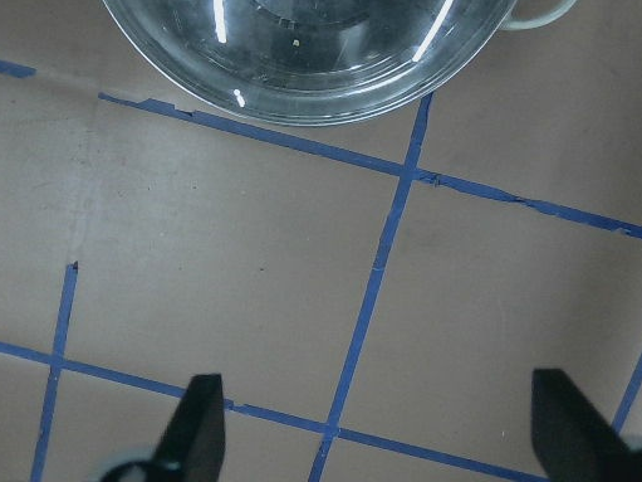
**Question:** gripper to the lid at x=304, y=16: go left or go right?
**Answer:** Left

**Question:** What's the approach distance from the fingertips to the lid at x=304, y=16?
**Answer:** 257 mm

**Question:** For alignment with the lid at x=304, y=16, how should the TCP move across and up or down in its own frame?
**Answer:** 31 mm to the left; 142 mm up

